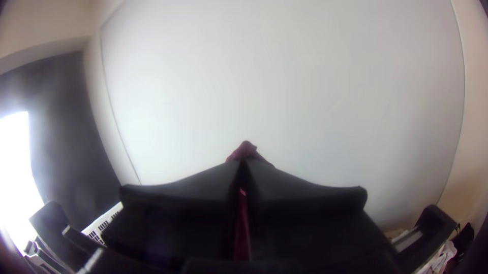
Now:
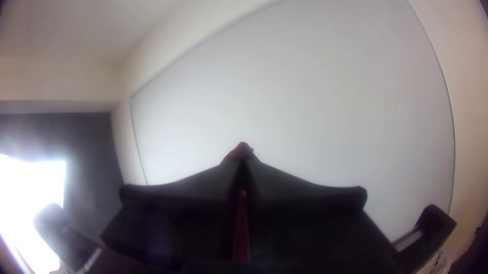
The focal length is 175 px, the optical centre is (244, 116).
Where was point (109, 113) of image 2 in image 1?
[80, 52]
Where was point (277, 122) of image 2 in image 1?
[265, 38]
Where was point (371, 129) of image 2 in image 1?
[383, 68]
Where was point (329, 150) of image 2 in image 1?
[330, 83]
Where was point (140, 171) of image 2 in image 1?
[109, 109]
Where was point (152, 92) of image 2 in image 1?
[122, 16]
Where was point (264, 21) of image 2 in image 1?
out of view
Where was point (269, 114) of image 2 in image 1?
[256, 27]
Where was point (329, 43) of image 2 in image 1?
out of view
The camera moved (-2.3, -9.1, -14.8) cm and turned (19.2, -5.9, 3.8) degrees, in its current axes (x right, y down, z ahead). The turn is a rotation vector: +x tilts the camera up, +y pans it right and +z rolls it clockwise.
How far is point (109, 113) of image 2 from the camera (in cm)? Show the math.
Same point in image 1: (80, 52)
Lens distortion: too large to triangulate
Depth ≈ 144.8 cm
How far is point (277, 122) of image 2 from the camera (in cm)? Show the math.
Same point in image 1: (265, 38)
Lens distortion: too large to triangulate
Depth ≈ 66.3 cm
